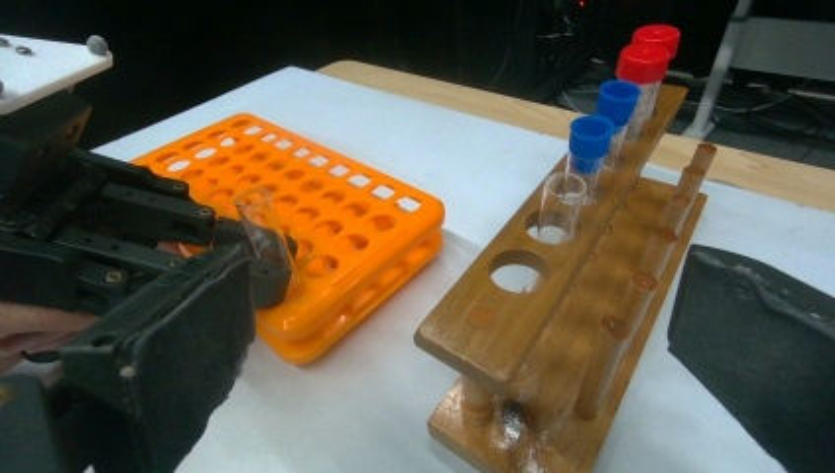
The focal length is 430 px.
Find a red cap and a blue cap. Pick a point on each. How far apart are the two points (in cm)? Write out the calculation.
Red cap: pixel (644, 58), depth: about 19.0 cm
Blue cap: pixel (619, 91), depth: about 18.4 cm
Offset across the image: about 2.2 cm
Depth offset = 19.0 - 18.4 = 0.6 cm
Distance = sqrt(offset across the image^2 + depth offset^2) = sqrt(2.2^2 + 0.6^2) = 2.3 cm
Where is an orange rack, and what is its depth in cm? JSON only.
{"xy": [361, 221], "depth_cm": 25.2}
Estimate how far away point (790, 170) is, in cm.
35.9
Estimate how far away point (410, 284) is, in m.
0.275
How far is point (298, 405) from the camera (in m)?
0.220
